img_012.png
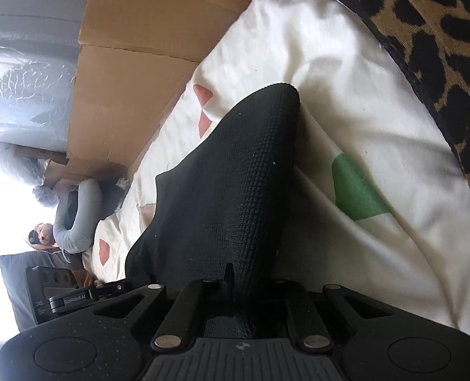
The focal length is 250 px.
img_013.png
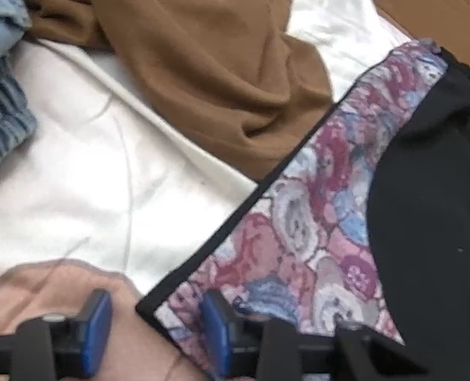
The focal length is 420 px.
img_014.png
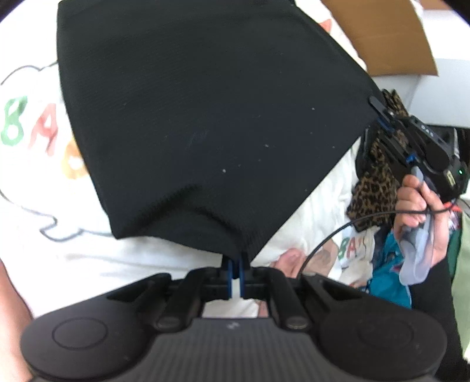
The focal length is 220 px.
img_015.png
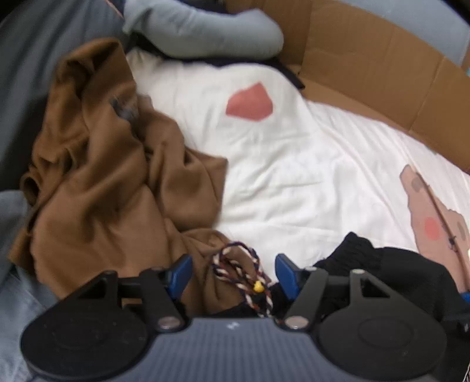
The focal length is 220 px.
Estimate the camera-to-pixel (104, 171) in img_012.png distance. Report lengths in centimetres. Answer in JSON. {"answer_cm": 76.9}
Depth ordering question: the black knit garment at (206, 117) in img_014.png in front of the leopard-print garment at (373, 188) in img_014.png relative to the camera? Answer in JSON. {"answer": true}
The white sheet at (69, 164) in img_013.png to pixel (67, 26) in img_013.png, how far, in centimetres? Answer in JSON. {"answer_cm": 7.8}
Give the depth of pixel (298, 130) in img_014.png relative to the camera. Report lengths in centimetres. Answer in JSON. {"answer_cm": 20.3}
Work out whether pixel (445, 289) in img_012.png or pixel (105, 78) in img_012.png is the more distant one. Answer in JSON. {"answer": "pixel (105, 78) in img_012.png"}
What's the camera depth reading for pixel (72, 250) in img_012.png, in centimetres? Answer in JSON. {"answer_cm": 71.3}
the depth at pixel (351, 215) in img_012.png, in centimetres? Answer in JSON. {"answer_cm": 12.4}
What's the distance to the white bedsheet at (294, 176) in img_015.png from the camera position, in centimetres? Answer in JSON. {"answer_cm": 24.3}
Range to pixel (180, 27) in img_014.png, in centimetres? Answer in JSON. {"answer_cm": 13.9}
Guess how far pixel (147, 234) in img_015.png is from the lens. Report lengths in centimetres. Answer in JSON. {"answer_cm": 15.6}
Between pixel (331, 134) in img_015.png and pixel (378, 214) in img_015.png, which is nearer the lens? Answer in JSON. {"answer": "pixel (378, 214) in img_015.png"}
